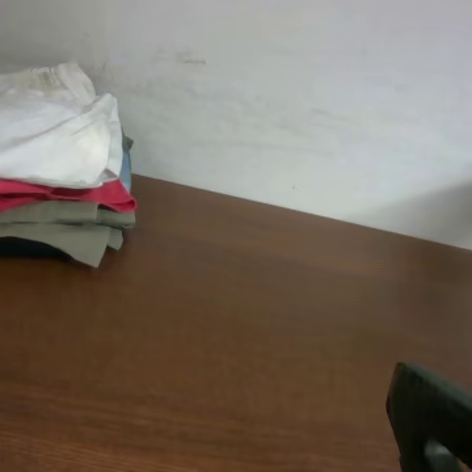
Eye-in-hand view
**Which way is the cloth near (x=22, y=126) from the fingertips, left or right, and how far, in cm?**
Probably 15.1 centimeters left.

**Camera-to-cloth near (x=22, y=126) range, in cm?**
The depth is 38.8 centimeters.

